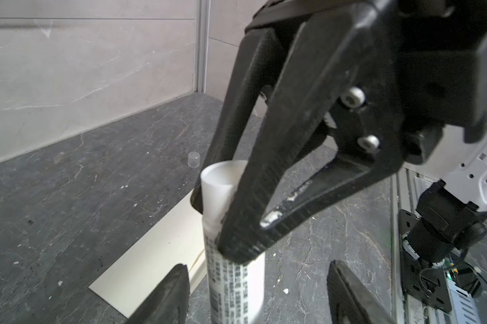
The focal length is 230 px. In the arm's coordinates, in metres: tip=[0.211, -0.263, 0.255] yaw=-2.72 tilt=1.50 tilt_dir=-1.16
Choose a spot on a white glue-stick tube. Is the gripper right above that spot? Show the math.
White glue-stick tube: pixel (236, 293)
Spot straight below the gripper: (257, 279)
Error right in the image ≈ -0.007 m
Error up in the image ≈ -0.007 m
Image right, in the arm's axes = (cos(yaw), sin(yaw)) = (cos(-2.72), sin(-2.72)) = (-0.912, -0.409)
Image up, in the arm's axes = (-sin(yaw), cos(yaw)) = (0.409, -0.912)
Move = error right × image right + error up × image up = -0.007 × (-0.912, -0.409) + (-0.007) × (0.409, -0.912) = (0.004, 0.009) m
Goal = tip + move = (0.211, -0.263) + (0.004, 0.009) = (0.215, -0.254) m
Length of the move = √(0.004² + 0.009²) = 0.010 m
Lined up (within 0.02 m)? 0.010 < 0.02, so yes
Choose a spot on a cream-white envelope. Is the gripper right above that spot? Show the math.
Cream-white envelope: pixel (152, 265)
Spot straight below the gripper: (257, 279)
Error right in the image ≈ -0.119 m
Error up in the image ≈ 0.149 m
Image right, in the arm's axes = (cos(yaw), sin(yaw)) = (cos(-2.72), sin(-2.72)) = (-0.912, -0.409)
Image up, in the arm's axes = (-sin(yaw), cos(yaw)) = (0.409, -0.912)
Move = error right × image right + error up × image up = -0.119 × (-0.912, -0.409) + 0.149 × (0.409, -0.912) = (0.169, -0.087) m
Goal = tip + move = (0.211, -0.263) + (0.169, -0.087) = (0.380, -0.350) m
Length of the move = √(0.169² + (-0.087)²) = 0.190 m
Lined up (within 0.02 m)? 0.190 ≥ 0.02, so no
